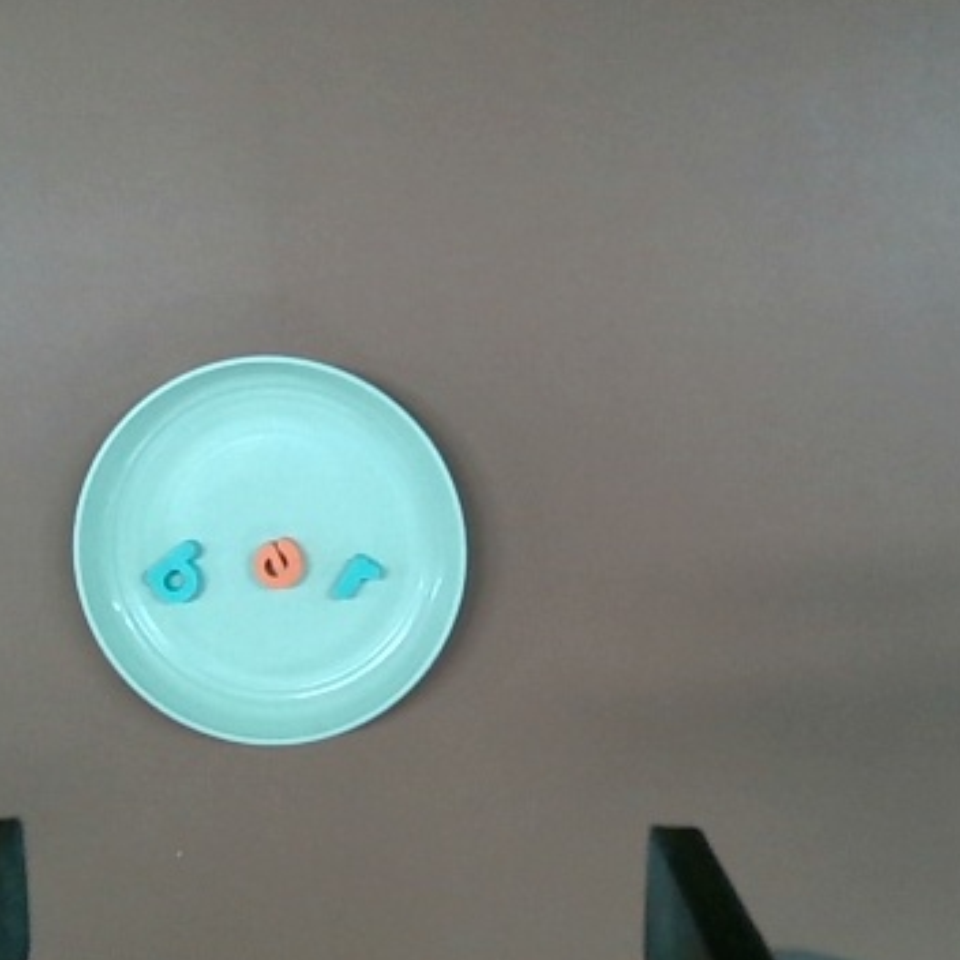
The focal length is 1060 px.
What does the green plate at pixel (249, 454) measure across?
19.9 cm
